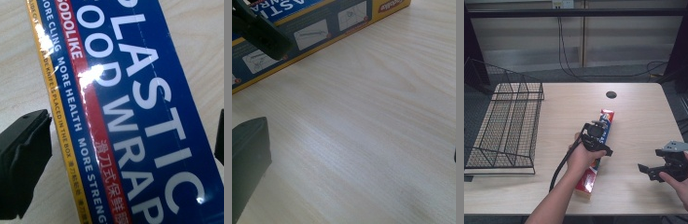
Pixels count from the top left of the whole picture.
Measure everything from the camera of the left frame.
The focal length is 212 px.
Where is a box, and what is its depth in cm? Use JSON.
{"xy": [135, 111], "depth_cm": 7.1}
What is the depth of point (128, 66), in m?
0.074
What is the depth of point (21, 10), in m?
0.130
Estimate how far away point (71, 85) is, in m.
0.069
